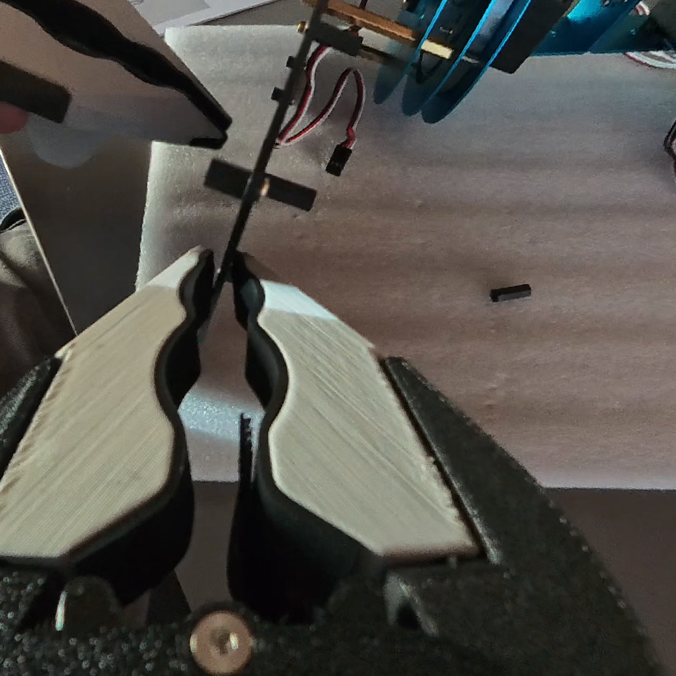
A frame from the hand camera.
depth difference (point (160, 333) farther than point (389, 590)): 3.0 centimetres
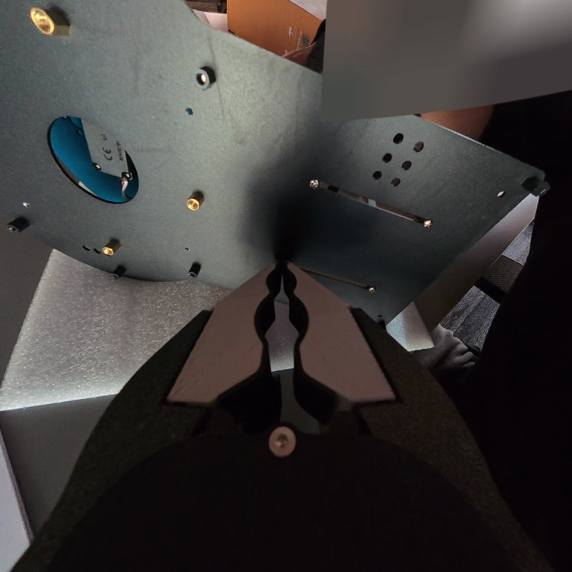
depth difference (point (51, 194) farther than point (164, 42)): 4.4 centimetres
